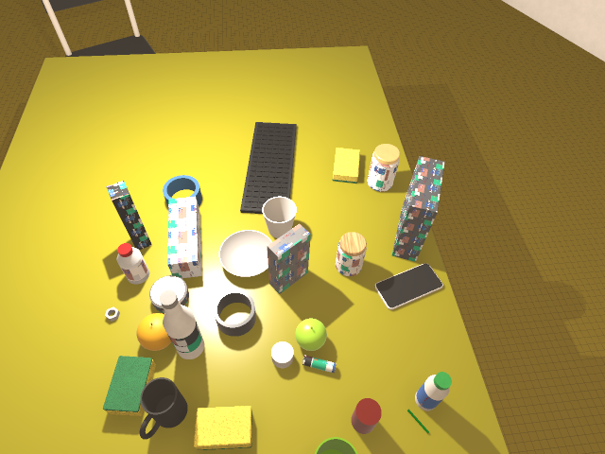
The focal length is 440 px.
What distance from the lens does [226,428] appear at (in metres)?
0.84

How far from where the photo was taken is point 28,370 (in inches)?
36.63

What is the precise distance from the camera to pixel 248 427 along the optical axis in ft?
2.76

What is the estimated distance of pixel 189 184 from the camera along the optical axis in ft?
4.00

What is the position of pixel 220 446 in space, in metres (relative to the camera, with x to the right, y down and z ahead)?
(-0.154, 0.414, 0.832)

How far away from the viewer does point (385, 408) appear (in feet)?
2.97

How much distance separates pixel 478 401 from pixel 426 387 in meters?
0.16

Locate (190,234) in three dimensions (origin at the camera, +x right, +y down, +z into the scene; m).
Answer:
(-0.270, 0.017, 1.064)

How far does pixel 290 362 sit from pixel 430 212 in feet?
1.45

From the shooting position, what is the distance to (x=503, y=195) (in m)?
2.49

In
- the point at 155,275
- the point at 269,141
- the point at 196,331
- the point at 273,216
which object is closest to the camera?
the point at 196,331

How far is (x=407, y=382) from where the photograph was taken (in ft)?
3.07

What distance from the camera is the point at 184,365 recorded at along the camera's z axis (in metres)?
0.94

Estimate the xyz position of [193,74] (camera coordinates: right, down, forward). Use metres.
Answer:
(-0.384, -0.538, 1.554)

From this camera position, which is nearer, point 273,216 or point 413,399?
point 413,399

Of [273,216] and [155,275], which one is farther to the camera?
[273,216]

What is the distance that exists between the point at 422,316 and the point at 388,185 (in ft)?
1.26

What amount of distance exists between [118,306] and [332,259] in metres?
0.52

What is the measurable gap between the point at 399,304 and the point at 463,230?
1450mm

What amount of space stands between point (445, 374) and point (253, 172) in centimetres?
73.6

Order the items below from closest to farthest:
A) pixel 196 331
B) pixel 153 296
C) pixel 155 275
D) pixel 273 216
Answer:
pixel 196 331, pixel 153 296, pixel 155 275, pixel 273 216

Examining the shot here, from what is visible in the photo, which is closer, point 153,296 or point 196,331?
point 196,331

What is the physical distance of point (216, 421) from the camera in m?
0.84
